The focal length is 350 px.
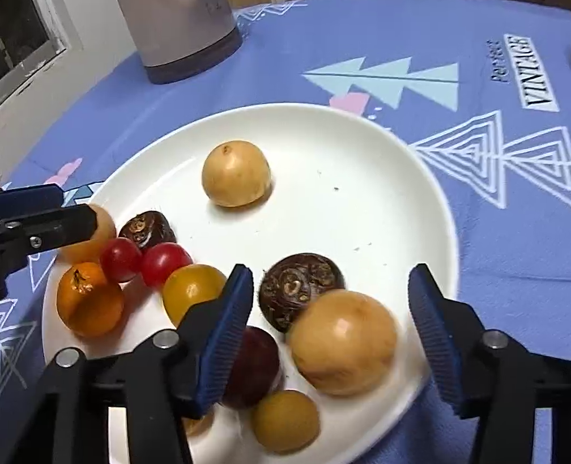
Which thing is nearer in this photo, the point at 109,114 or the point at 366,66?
the point at 366,66

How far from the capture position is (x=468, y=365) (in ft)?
0.229

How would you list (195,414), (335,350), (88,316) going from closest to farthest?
(195,414) < (335,350) < (88,316)

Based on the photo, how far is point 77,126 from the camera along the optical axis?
1.425 feet

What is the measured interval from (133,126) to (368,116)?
0.907 ft

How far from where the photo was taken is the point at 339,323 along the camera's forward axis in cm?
12.8

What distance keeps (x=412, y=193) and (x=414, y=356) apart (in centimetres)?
9.2

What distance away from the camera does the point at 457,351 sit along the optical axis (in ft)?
0.243

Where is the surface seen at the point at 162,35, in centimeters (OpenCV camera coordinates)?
(-17.1, -25.0, 38.8)

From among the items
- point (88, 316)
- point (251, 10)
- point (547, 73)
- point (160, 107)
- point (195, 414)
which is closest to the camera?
point (195, 414)

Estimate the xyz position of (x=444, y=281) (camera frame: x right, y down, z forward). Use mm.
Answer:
(68, 23, 140)

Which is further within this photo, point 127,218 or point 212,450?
point 127,218

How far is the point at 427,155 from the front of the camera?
0.232m

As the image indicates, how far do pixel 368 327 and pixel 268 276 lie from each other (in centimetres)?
6.1

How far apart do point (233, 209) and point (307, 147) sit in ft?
0.227

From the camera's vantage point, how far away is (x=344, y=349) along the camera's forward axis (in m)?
0.123

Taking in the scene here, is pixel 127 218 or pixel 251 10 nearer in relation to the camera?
pixel 127 218

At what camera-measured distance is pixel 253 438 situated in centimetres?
14.4

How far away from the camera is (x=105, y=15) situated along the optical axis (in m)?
1.128

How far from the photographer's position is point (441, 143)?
236mm

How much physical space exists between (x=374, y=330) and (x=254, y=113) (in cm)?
19.2

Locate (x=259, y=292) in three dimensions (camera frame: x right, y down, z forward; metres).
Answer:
(-0.013, 0.030, 0.172)

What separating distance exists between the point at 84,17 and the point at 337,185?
1.465 metres
